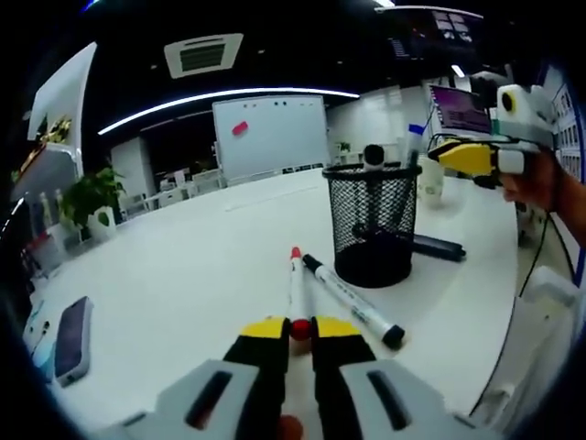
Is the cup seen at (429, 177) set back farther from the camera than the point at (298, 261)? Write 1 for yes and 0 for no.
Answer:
1
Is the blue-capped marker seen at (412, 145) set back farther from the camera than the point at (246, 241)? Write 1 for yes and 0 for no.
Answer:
0
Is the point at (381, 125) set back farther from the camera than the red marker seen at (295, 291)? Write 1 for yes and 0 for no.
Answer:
1
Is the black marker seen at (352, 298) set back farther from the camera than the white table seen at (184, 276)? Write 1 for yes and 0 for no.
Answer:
0
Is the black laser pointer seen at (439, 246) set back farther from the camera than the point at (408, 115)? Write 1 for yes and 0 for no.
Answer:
0
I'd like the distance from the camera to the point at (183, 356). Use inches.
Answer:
roughly 4.0 inches
